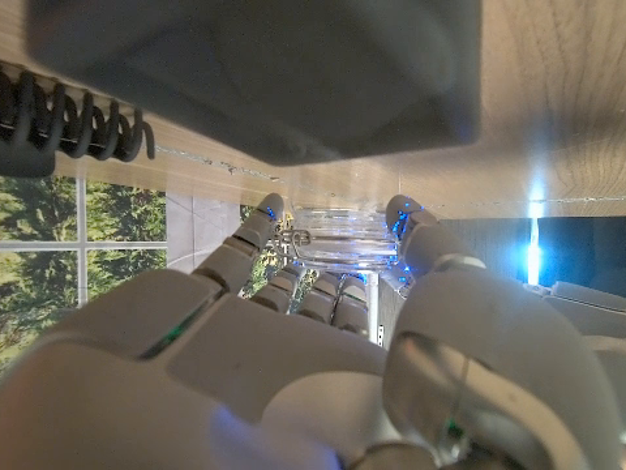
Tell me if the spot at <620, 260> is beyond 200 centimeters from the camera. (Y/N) N
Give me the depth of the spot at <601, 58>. About 10.3 centimeters
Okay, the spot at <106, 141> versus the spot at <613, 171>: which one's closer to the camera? The spot at <106, 141>
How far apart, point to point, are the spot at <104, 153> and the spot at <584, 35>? About 22.5 centimeters
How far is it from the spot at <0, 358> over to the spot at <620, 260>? About 148.2 centimeters
